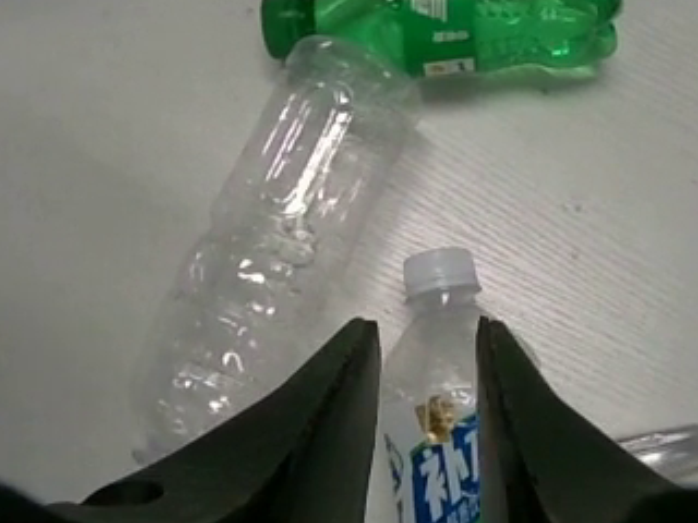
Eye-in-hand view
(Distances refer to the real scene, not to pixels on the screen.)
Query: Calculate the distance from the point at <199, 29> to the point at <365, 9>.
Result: The real-world distance between the point at <199, 29> and the point at <365, 9> is approximately 9.9 centimetres.
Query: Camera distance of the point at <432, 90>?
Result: The estimated depth of the point at <432, 90> from the camera is 41.2 centimetres.
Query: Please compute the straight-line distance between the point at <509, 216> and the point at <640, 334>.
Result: Between the point at <509, 216> and the point at <640, 334>, the distance is 8.1 centimetres.
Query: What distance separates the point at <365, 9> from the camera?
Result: As far as I can tell, the point at <365, 9> is 37.2 centimetres from the camera.
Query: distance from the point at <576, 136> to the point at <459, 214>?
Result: The Euclidean distance from the point at <576, 136> to the point at <459, 214> measures 6.9 centimetres.
